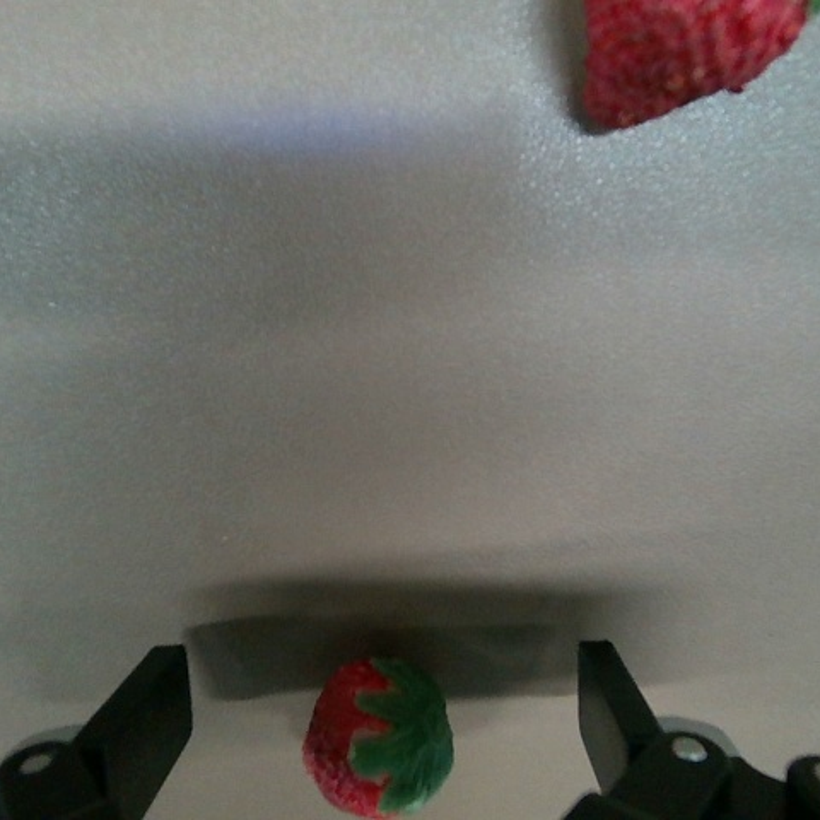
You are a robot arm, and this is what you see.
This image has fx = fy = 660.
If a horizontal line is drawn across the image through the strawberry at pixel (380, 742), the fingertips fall above it.
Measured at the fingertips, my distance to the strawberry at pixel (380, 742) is 3 cm.
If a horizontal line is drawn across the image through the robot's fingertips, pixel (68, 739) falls below it.
